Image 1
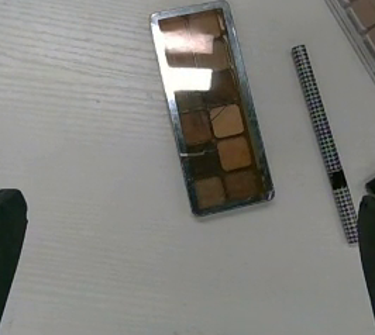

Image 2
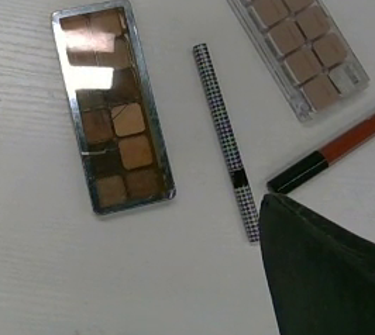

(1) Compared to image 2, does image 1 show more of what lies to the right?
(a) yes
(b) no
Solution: b
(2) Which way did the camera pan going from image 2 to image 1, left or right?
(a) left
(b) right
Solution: a
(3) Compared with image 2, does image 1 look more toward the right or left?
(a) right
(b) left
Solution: b
